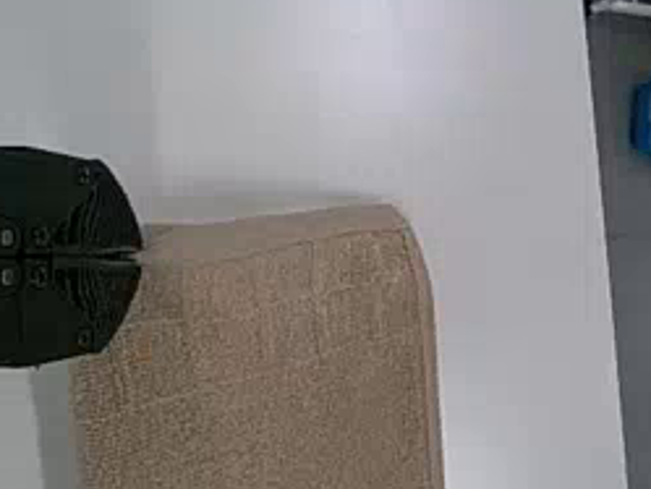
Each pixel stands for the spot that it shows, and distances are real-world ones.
- measured distance the spot at column 542, row 137 to the spot at column 50, row 27: 27.9cm
- camera proximity the spot at column 328, row 173 vs the spot at column 37, row 474: the spot at column 37, row 474
- distance camera to the spot at column 309, row 244: 25.9cm
- depth at the spot at column 542, row 137: 35.7cm
- camera-to-spot at column 50, row 27 distance: 23.1cm
- lens-to-spot at column 628, row 134 distance: 169.6cm
- the spot at column 369, row 139 distance to camera: 30.0cm
